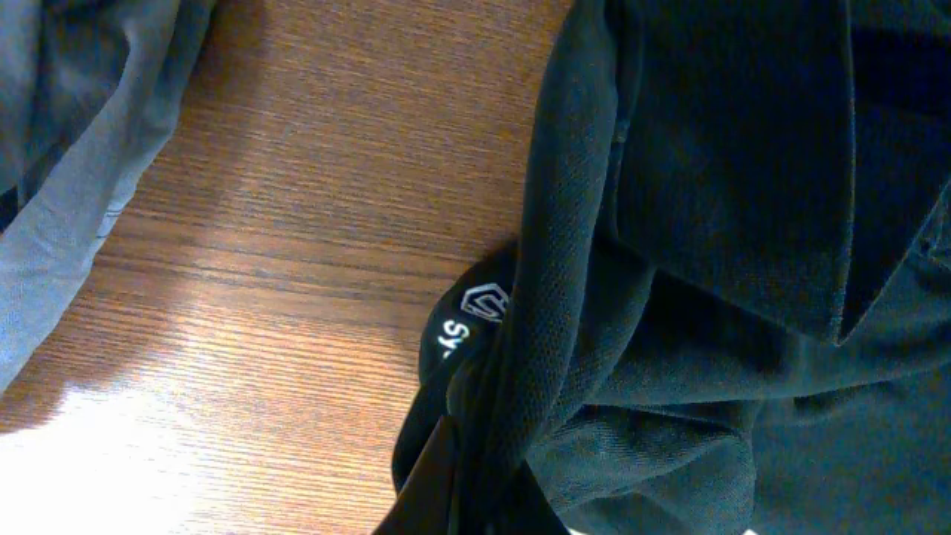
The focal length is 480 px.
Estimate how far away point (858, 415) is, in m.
0.208
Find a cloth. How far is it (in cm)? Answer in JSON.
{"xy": [705, 376], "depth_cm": 17.4}
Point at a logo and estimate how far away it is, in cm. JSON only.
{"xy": [486, 297], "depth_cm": 17.5}
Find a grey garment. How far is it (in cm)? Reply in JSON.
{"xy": [97, 57], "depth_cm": 13.0}
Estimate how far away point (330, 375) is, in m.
0.183
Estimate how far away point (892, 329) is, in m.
0.192
